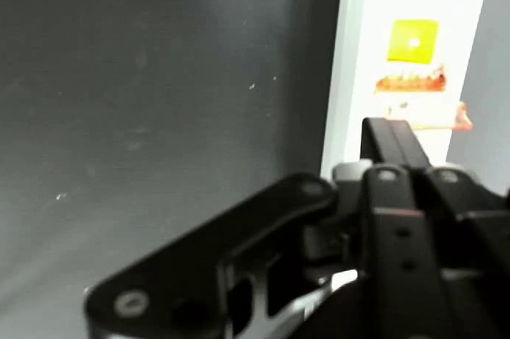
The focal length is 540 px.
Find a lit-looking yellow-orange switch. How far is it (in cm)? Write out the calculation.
Pixel: (412, 41)
Edges: (389, 39), (435, 42)
Size in the image = sqrt((435 - 389)^2 + (42 - 39)^2) = 46 px
True size ≈ 2.0 cm
Depth = focal length * true size / size in the image = 540 * 2.0 / 46 = 23.5 cm
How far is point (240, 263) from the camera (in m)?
0.10
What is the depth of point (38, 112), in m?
0.25
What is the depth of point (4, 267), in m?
0.28
